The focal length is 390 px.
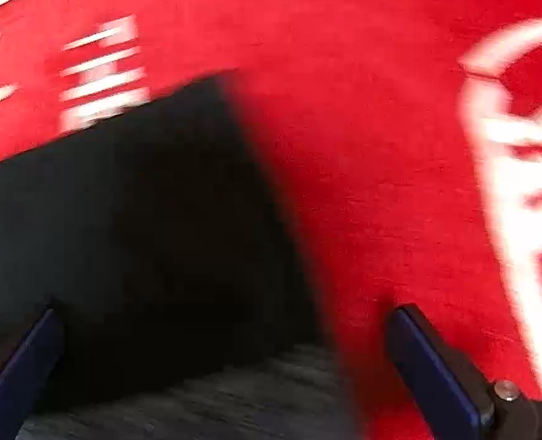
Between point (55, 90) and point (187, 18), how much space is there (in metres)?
0.10

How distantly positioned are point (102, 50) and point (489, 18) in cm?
27.2

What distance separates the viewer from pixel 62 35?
0.715 feet

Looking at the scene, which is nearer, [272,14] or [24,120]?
[24,120]

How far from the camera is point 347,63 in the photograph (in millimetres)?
194

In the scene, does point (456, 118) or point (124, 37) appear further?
point (124, 37)

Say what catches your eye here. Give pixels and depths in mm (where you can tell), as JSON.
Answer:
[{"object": "pants", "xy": [84, 248]}, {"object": "red blanket", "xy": [359, 35], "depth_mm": 207}]

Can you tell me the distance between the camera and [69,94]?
18.9 cm

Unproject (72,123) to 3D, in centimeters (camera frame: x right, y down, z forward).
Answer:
(-10.3, -5.0, 17.7)

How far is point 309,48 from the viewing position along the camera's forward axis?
0.20 meters

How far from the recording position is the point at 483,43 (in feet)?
0.68

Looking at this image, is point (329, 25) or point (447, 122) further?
point (329, 25)

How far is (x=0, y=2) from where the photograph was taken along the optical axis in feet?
0.83

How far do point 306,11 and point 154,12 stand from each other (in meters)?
0.10

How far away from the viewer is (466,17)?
220mm

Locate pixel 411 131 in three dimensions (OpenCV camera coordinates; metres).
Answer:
(0.068, -0.041, 0.172)

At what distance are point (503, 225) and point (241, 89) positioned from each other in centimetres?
14.2

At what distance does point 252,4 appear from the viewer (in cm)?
22.4
